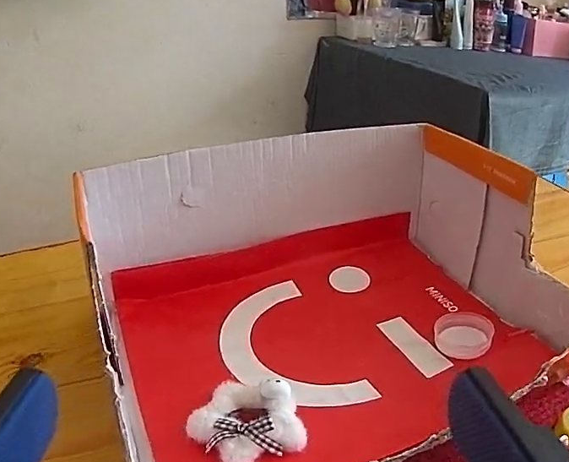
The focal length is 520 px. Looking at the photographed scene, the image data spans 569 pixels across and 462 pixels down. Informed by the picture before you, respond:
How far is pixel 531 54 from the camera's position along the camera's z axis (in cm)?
137.6

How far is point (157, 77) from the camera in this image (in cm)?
128.3

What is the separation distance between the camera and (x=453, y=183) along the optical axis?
39.3 centimetres

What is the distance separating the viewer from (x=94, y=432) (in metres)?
0.272

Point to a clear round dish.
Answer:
(464, 334)

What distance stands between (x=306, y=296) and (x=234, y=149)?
12.1 centimetres

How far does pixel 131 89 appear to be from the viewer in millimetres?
1269

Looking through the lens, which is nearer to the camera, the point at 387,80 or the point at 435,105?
the point at 435,105

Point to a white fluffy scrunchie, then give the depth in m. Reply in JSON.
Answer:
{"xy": [247, 426], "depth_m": 0.248}

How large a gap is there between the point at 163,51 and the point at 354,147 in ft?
3.320

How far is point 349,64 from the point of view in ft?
4.156

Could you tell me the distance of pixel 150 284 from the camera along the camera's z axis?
37.2 centimetres

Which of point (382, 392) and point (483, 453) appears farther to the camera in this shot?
point (382, 392)

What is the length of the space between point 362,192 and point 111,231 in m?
0.201

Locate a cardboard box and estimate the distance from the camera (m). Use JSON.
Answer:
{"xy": [251, 168], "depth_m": 0.378}

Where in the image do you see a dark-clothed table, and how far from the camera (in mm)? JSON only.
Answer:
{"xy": [505, 100], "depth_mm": 885}

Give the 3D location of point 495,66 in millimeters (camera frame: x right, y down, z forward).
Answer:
(510, -391, 1124)

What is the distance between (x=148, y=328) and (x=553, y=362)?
259 millimetres

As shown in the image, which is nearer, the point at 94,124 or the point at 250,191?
the point at 250,191

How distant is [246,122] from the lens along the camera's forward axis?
1.448 meters

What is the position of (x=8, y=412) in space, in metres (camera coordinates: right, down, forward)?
(-0.052, 0.035, 0.084)
